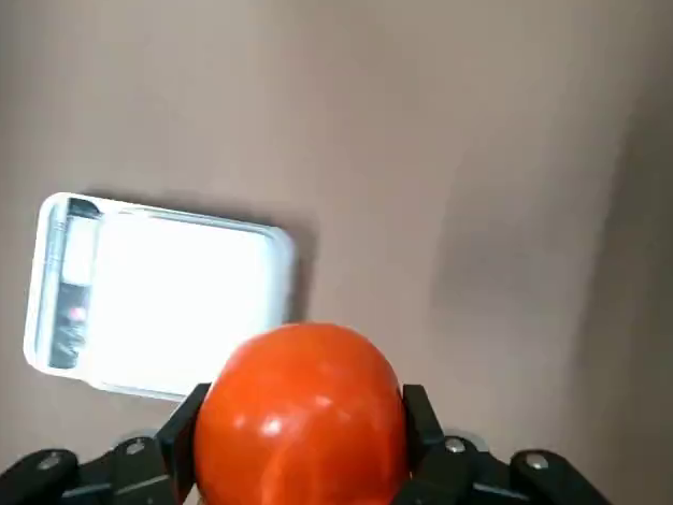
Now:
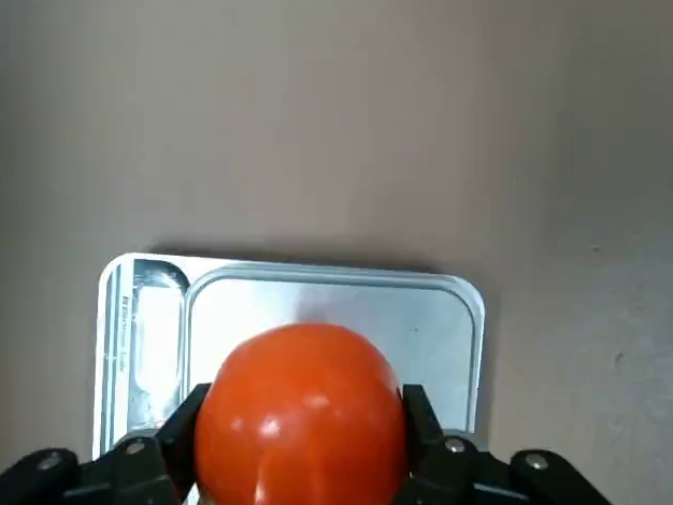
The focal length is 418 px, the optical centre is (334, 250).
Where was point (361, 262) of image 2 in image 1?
[226, 216]
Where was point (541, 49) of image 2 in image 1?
[359, 83]
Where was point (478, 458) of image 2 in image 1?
on the gripper
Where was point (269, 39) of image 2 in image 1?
[176, 57]
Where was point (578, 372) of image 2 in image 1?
[369, 305]
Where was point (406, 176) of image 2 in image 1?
[262, 160]
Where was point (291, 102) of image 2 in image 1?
[188, 102]
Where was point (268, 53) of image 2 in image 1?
[175, 67]
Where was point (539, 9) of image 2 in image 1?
[360, 56]
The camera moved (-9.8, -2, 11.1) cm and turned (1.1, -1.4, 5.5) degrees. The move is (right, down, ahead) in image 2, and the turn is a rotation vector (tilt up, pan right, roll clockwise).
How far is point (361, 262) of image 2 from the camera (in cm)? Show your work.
In image 1: (226, 216)
Lens distortion: small
With the camera's turn undone = (226, 216) rotated by (-1.1, 1.4, -5.5) degrees = (235, 234)
Disparity in x = 235 - 361 = -126 px
Pixels from centre = 235 - 334 = -99 px
Depth = (focal length * move right - pixels from centre * move ahead) / disparity = (418 * (-9.8) - (-99) * 11.1) / (-126) = (-4096.4 - (-1098.9)) / (-126) = -2997.5 / (-126) = 23.8 cm
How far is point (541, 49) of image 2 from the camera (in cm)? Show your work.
In image 1: (359, 83)
Lens distortion: small
With the camera's turn undone = (359, 83) rotated by (-1.1, 1.4, -5.5) degrees = (353, 90)
Disparity in x = 353 - 541 = -188 px
Pixels from centre = 353 - 334 = 19 px
Depth = (focal length * move right - pixels from centre * move ahead) / disparity = (418 * (-9.8) - 19 * 11.1) / (-188) = (-4096.4 - 210.9) / (-188) = -4307.3 / (-188) = 22.9 cm
